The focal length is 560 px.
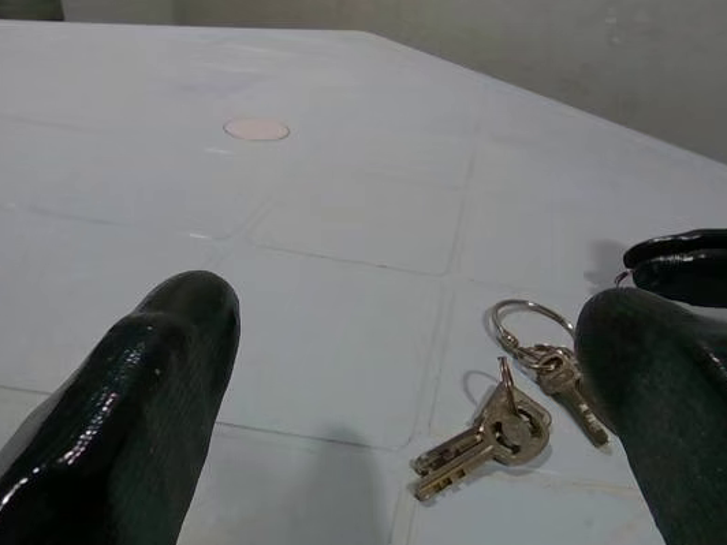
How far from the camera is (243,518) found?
6.19 inches

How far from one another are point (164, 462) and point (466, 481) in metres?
0.129

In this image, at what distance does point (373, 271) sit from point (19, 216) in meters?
0.178

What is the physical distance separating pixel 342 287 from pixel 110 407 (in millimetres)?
197

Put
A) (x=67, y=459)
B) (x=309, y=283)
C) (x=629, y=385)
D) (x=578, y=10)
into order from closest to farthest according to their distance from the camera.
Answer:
(x=67, y=459), (x=629, y=385), (x=309, y=283), (x=578, y=10)

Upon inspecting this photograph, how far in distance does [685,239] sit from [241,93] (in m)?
0.384

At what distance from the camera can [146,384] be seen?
0.066 m

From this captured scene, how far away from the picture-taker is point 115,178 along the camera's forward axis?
0.319 metres

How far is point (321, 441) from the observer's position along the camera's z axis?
183 mm

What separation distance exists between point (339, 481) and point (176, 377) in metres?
0.114

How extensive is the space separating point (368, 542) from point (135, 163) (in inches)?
10.87

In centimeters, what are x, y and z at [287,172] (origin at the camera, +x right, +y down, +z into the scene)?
(-5.0, -6.6, 36.0)

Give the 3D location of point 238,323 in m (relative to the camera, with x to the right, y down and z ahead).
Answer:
(-0.024, 0.009, 0.104)

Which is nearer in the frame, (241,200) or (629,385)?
(629,385)

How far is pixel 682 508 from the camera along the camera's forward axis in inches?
2.94

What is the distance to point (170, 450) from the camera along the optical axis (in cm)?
7.2

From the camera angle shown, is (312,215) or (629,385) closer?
(629,385)

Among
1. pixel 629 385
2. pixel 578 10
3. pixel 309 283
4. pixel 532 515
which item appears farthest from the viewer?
pixel 578 10

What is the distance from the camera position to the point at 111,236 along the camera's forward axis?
26.7 cm

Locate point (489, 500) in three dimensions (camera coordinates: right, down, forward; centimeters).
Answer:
(4.0, 7.2, 17.3)

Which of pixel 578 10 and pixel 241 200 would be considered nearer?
pixel 241 200

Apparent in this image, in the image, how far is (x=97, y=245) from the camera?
0.260 m

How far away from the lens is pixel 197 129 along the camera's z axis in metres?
0.407
